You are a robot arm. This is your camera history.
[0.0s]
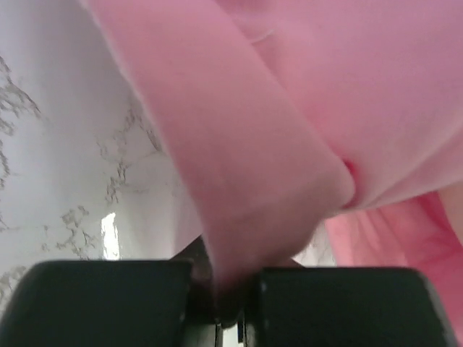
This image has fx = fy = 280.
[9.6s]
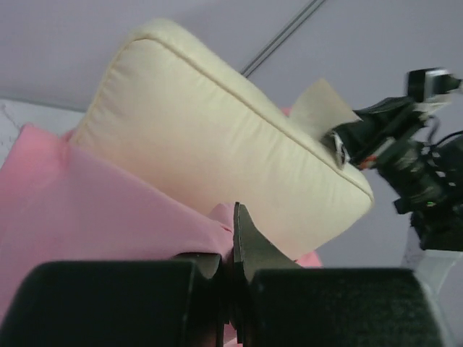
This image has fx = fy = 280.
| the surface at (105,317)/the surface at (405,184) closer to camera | The surface at (105,317) |
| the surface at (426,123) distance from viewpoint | 33.3 cm |
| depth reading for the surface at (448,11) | 70.8 cm |
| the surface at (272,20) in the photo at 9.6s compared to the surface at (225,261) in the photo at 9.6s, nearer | The surface at (225,261) in the photo at 9.6s |
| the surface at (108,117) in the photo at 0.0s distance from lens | 14.4 cm |
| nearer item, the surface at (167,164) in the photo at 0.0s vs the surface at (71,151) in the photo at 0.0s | The surface at (71,151) in the photo at 0.0s |
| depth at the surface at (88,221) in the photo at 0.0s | 14.9 cm |
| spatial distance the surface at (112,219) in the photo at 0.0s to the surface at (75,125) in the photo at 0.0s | 5.4 cm |
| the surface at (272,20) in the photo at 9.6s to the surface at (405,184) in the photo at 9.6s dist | 72.0 cm |
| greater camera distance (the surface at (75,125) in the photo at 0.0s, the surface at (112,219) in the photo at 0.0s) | The surface at (112,219) in the photo at 0.0s |
